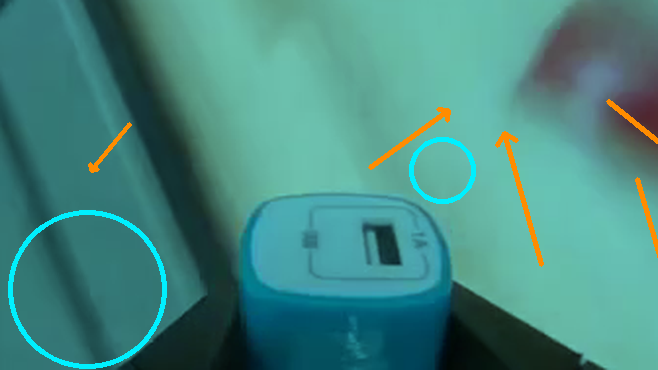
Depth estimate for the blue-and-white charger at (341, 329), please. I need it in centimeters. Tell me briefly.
Around 8.3 cm.

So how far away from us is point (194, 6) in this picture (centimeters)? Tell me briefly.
32.9 cm, roughly.

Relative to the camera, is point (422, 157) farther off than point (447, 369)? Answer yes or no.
yes

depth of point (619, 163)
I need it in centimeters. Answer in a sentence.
I'd say 24.0 cm.

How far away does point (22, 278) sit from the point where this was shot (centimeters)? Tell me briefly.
Maybe 202.4 cm.

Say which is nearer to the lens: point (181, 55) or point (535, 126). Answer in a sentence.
Point (535, 126) is the nearer one.

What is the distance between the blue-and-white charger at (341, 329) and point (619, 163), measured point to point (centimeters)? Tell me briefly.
About 19.0 cm.

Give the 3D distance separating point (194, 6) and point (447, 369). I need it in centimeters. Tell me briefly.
Estimated: 28.0 cm.

